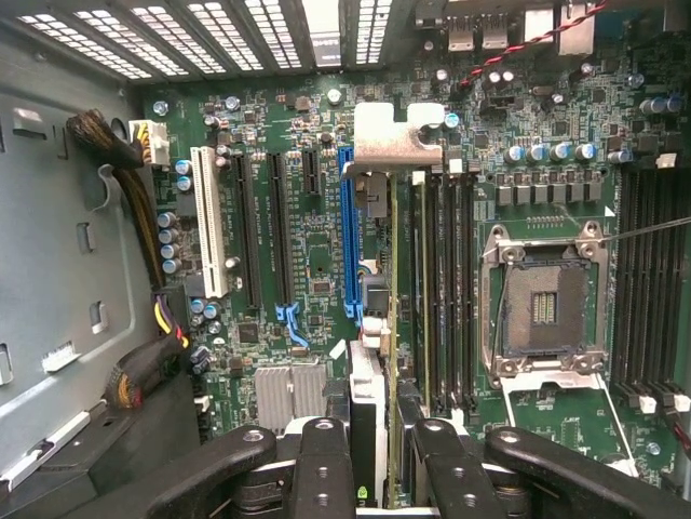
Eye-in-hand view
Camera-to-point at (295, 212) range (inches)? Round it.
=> Approx. 10 inches.
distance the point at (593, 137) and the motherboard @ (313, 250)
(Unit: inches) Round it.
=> Approx. 7 inches.
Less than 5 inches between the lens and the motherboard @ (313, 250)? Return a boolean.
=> False
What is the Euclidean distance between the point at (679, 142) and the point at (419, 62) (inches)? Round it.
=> Approx. 6 inches.
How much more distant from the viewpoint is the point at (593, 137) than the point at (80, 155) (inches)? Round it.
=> Approx. 2 inches.
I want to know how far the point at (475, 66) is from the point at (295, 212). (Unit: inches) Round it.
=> Approx. 5 inches.
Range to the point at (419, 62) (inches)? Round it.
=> Approx. 9 inches.
